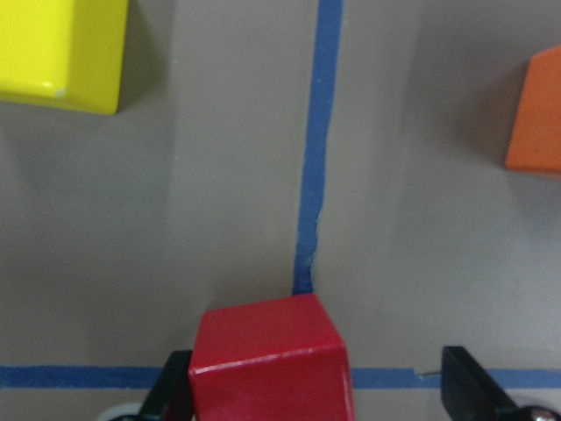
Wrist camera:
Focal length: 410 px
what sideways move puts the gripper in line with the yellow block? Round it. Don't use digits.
left by seven centimetres
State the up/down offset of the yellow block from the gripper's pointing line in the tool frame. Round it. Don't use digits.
up by eleven centimetres
